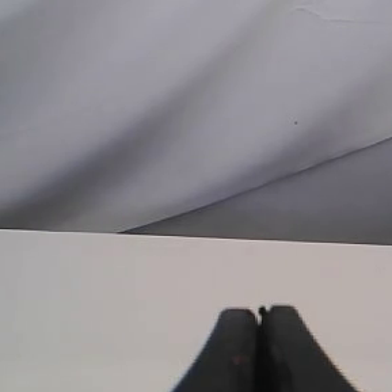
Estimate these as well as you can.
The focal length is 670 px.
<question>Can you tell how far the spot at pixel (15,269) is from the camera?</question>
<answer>62.5 centimetres</answer>
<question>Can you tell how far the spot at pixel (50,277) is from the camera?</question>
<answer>61.2 centimetres</answer>
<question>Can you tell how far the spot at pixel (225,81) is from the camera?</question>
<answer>82.7 centimetres</answer>
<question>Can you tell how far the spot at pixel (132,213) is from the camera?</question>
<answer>93.2 centimetres</answer>
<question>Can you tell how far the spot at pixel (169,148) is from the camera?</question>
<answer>87.6 centimetres</answer>
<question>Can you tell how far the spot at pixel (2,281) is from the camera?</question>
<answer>60.3 centimetres</answer>
